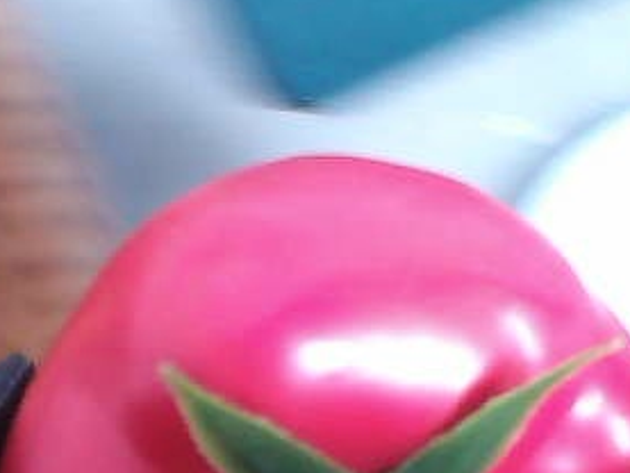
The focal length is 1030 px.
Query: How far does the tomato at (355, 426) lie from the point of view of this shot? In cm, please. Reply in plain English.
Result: Close to 9.6 cm.
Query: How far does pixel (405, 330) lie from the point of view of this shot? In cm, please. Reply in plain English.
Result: Close to 9.9 cm.
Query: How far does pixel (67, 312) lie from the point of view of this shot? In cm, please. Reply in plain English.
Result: Close to 23.0 cm.
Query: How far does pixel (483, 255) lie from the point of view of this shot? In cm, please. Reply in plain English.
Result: Close to 10.5 cm.
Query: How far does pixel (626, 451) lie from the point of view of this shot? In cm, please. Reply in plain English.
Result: Close to 10.3 cm.
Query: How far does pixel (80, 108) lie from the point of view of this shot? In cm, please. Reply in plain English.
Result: Close to 31.1 cm.
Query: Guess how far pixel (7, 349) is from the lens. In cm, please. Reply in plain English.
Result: Its depth is about 24.5 cm.
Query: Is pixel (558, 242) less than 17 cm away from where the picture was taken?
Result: Nope.
